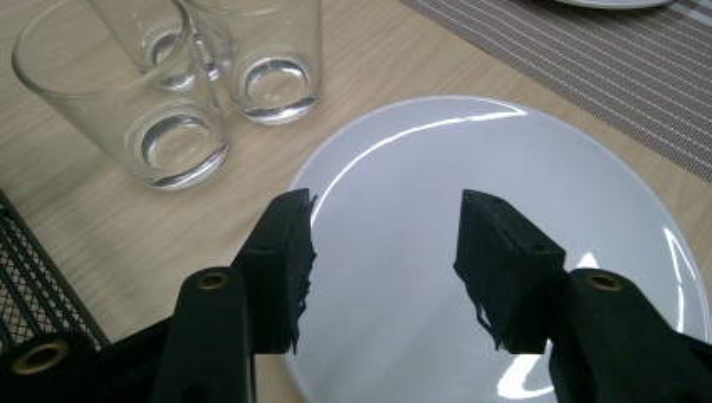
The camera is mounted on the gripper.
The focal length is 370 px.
Q1. what depth is pixel x=266, y=81 at
A1. 8.2 inches

Q2. Can you tell me which is farther away, pixel x=665, y=298 or pixel x=664, y=79?
A2. Pixel x=664, y=79

Q3. What's the 3D distance pixel x=481, y=276 to pixel x=348, y=353?
A3. 3.8 inches

Q4. Depth estimate for pixel x=675, y=128, please.
A4. 9.5 inches

